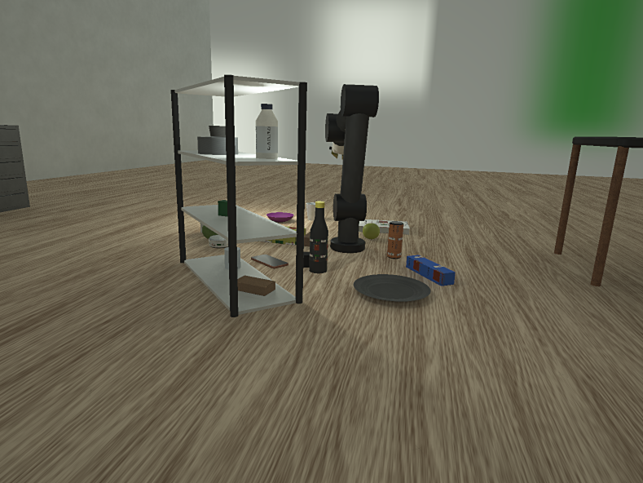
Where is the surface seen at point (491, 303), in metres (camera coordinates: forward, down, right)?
(1.177, 0.173, 0.471)

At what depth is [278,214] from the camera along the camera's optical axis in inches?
87.65

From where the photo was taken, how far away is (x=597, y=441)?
651 millimetres

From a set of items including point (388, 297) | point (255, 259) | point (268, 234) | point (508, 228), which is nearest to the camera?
point (268, 234)

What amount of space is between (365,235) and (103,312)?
1.094m

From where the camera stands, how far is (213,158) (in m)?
1.061

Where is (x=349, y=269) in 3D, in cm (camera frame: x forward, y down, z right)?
(143.3, 9.5, 9.4)

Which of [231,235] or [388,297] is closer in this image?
[231,235]

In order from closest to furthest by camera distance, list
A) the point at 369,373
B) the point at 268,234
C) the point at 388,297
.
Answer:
the point at 369,373, the point at 268,234, the point at 388,297

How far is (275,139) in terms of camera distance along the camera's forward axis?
109.2 centimetres

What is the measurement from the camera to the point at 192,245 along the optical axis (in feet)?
5.486

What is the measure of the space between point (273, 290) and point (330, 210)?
1.378 m

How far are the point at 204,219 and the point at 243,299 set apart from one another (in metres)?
0.269

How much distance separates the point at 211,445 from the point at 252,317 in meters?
0.439

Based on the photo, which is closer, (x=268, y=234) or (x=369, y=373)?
(x=369, y=373)

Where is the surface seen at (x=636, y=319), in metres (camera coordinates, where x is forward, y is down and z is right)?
(1.105, 0.203, 0.819)

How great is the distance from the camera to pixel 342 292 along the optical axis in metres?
1.226

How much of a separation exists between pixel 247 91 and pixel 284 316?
2.082 feet

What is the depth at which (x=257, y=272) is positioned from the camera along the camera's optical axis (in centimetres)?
135.2

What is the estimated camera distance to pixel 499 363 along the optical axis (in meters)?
0.868

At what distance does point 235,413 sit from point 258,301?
0.448 meters

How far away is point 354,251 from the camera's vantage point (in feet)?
5.336
